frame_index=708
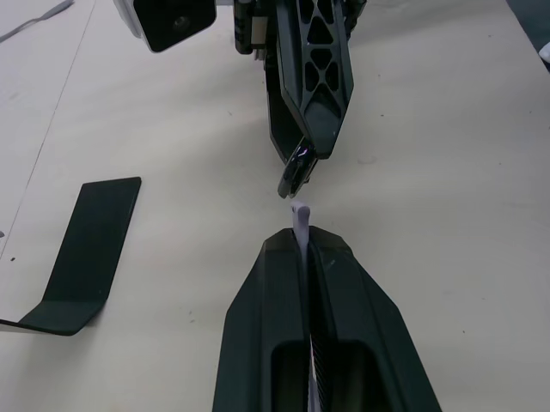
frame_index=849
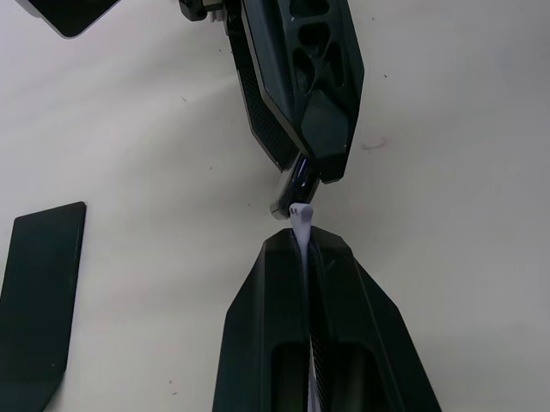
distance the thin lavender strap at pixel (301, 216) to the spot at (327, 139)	0.022m.
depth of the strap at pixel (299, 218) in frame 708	0.091m.
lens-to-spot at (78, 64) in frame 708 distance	0.412m.
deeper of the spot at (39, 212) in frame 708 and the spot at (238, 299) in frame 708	The spot at (39, 212) in frame 708.
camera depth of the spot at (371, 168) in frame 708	0.213m.
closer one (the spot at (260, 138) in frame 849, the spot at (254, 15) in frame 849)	The spot at (254, 15) in frame 849.
